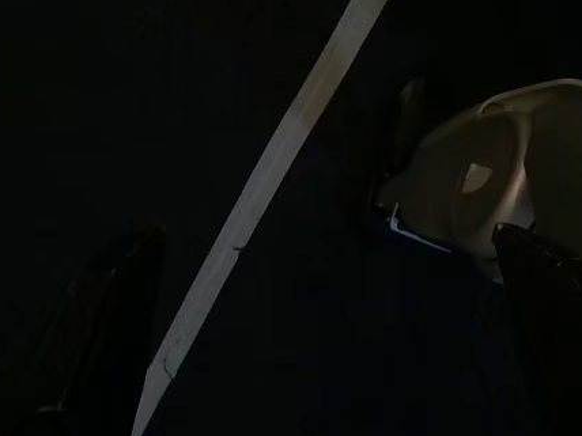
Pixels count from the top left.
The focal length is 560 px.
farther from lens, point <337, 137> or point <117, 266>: point <337, 137>
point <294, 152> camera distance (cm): 65
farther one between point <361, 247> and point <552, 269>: point <361, 247>
